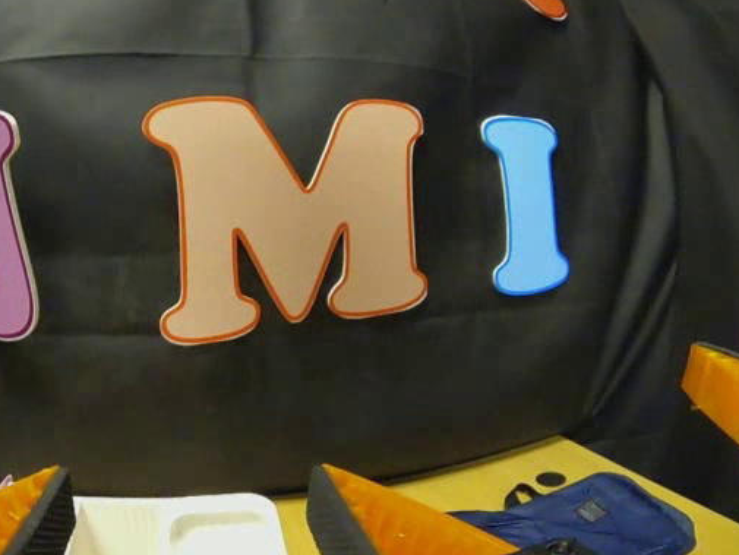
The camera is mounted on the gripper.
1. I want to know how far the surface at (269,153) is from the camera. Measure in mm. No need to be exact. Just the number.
520
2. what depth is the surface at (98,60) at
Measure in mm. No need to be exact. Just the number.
443
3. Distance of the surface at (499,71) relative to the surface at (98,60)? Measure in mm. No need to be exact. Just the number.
582
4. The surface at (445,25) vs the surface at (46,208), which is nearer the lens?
surface at (46,208)
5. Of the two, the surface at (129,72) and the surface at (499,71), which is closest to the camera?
surface at (129,72)
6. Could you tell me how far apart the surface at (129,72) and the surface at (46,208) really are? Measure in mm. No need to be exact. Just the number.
218
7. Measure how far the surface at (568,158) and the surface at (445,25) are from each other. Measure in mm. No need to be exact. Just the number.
314
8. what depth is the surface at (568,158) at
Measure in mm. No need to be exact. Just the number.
737
